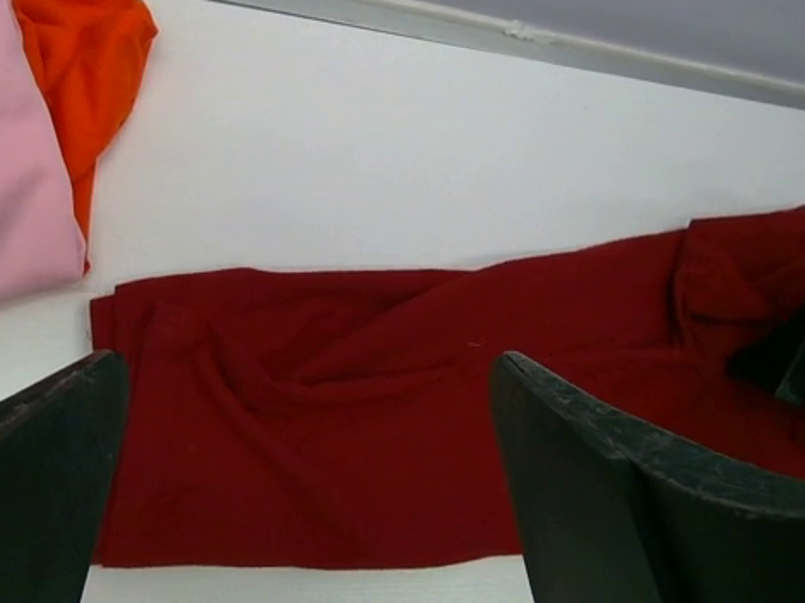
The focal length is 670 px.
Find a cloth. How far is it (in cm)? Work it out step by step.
Position in the image: (309, 417)
Endpoints: (471, 272), (501, 553)
Apparent span = sqrt((501 - 471)^2 + (553 - 272)^2) = 283 px
Real span ≈ 17.9 cm
Depth = focal length * real span / apparent span = 670 * 17.9 / 283 = 42.4 cm
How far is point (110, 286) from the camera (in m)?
0.39
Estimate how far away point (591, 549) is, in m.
0.09
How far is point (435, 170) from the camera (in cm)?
48.1
